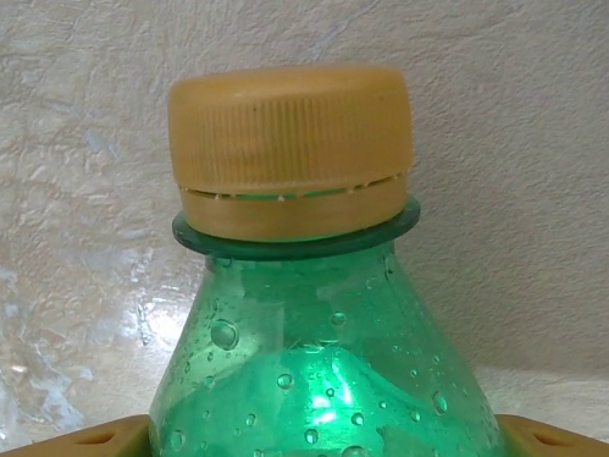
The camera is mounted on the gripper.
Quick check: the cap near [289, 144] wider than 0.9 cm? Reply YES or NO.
YES
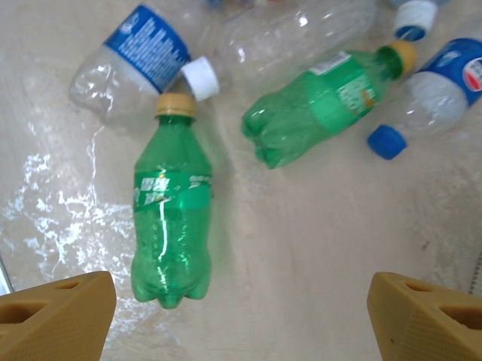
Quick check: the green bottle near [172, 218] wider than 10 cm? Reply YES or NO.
NO
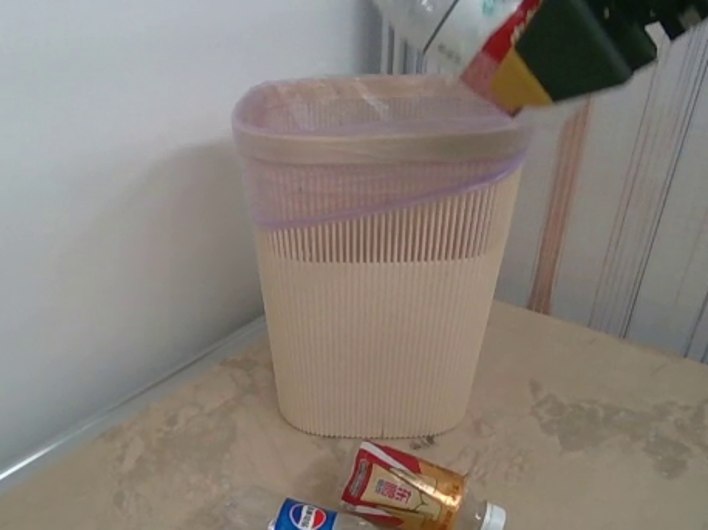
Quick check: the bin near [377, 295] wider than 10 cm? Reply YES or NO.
YES
